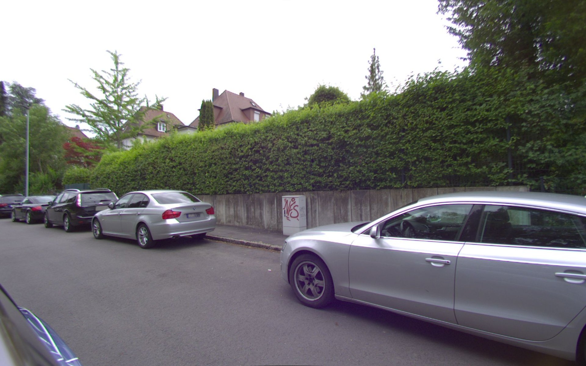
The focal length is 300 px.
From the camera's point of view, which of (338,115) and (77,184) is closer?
(338,115)

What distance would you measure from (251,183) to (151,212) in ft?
10.9

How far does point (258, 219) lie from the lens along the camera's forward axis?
31.5 ft

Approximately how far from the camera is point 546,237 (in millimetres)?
3448

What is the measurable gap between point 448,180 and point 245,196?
5952mm

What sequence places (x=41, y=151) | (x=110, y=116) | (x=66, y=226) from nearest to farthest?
(x=66, y=226) < (x=110, y=116) < (x=41, y=151)

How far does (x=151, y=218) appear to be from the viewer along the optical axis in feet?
23.9

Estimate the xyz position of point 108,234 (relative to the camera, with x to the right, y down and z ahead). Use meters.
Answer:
(-5.10, 1.45, 8.60)

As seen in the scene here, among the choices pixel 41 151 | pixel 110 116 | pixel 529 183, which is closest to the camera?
pixel 529 183

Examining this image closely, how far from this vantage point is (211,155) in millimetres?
11356

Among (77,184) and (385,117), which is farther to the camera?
(77,184)

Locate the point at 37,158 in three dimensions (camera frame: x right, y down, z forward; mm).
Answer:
(-24413, -2262, 29690)

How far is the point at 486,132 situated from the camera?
577cm

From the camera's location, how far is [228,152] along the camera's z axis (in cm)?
1063

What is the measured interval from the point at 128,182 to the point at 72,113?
60.7ft

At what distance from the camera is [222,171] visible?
10960 millimetres

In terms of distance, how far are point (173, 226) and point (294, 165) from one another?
12.2 feet

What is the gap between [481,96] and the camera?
5.89 meters

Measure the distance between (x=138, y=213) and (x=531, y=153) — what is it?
8417mm

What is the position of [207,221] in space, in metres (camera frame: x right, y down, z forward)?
(-2.08, 1.00, 7.87)

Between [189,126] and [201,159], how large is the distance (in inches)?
1132

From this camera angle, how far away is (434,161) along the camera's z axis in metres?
6.33
